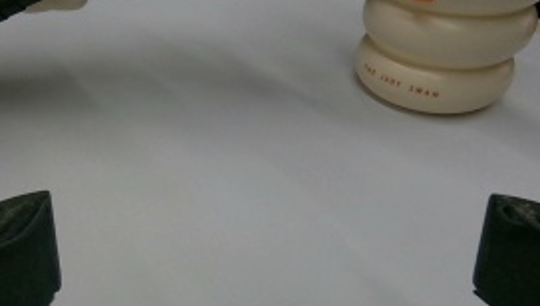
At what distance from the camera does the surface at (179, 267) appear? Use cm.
18.9cm.
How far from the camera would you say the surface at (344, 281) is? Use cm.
18.9cm.
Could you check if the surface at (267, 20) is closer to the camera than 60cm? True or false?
True.
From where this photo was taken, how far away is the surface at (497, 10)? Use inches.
10.1in.
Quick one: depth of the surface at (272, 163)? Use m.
0.250m.
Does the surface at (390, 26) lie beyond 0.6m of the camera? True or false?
False.
